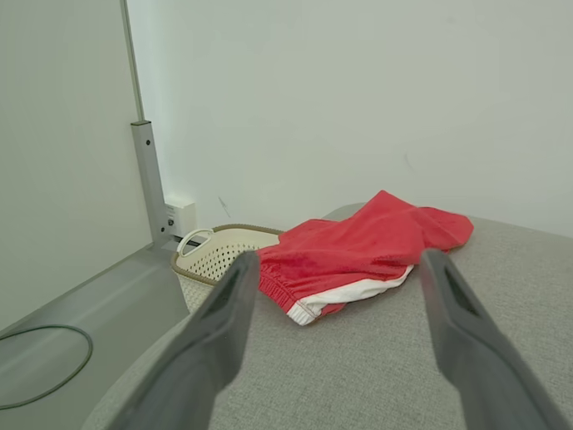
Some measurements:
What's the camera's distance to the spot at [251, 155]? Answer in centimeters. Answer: 86.9
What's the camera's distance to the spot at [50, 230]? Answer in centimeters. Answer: 79.6
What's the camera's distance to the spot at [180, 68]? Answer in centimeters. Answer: 89.0
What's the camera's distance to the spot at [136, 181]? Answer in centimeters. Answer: 93.9
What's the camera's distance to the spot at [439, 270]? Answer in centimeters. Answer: 9.5
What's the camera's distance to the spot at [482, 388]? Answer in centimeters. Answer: 6.8
